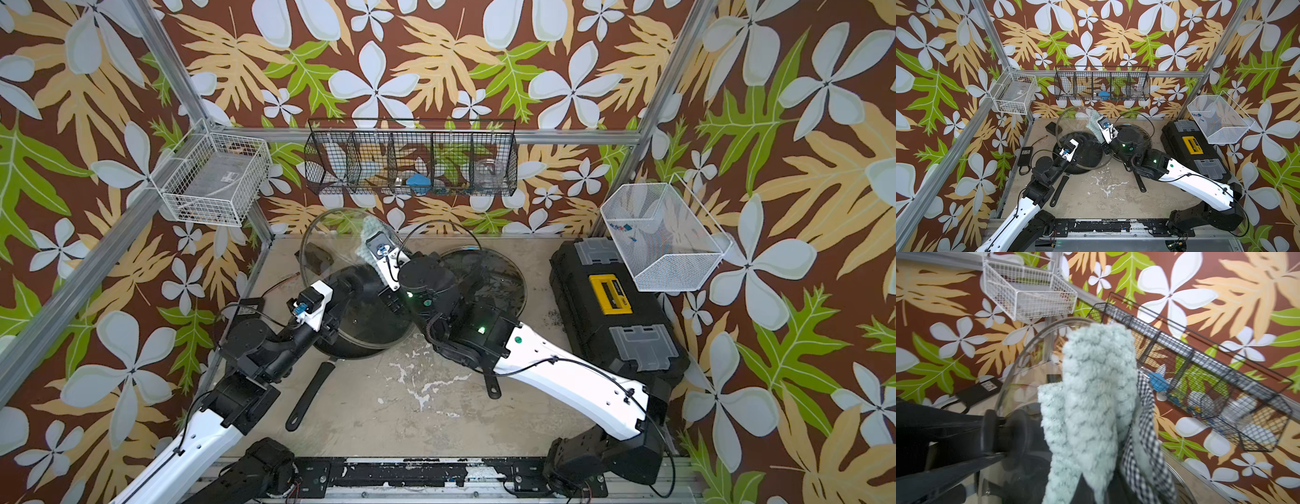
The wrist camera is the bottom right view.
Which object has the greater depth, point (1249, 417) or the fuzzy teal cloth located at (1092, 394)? point (1249, 417)
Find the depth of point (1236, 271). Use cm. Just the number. 35.1
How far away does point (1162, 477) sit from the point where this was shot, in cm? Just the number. 6.5
